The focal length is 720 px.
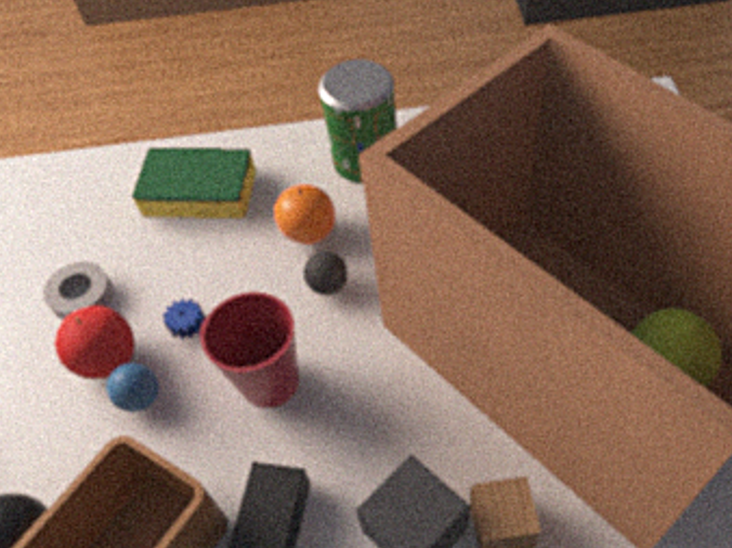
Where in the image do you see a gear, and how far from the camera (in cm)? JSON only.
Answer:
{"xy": [185, 319], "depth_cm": 68.7}

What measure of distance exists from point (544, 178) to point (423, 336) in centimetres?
19.2

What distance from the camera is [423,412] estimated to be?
2.046ft

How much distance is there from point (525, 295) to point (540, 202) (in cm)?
27.8

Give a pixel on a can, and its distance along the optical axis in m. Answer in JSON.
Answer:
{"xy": [356, 111], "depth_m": 0.708}

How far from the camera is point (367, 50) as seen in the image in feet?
6.872

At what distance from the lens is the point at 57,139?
1.983 meters

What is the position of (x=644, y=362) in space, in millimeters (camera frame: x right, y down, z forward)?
(155, 49, 389)

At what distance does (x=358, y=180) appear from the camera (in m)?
0.784

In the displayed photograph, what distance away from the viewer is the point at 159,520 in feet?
1.925

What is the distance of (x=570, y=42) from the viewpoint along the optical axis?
55.9 centimetres

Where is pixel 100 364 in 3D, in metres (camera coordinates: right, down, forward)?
(-0.229, 0.080, 0.639)

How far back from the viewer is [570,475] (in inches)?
21.68

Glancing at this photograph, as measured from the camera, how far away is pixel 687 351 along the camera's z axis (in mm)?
553
